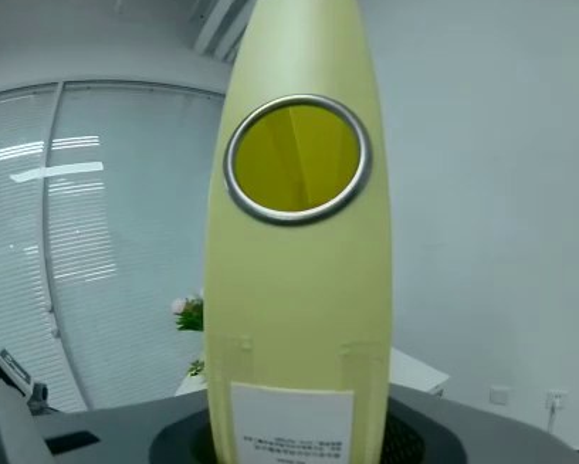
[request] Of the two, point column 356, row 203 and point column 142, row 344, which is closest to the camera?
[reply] Point column 356, row 203
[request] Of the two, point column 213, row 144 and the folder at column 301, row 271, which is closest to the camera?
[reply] The folder at column 301, row 271
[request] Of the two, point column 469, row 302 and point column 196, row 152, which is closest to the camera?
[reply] Point column 469, row 302
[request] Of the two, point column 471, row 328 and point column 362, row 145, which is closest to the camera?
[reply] Point column 362, row 145
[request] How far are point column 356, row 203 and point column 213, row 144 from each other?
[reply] 157.4 cm
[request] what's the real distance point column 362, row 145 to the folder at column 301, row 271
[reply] 4.3 cm
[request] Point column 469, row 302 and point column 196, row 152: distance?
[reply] 167.0 cm
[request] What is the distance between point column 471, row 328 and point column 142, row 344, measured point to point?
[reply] 156.5 cm
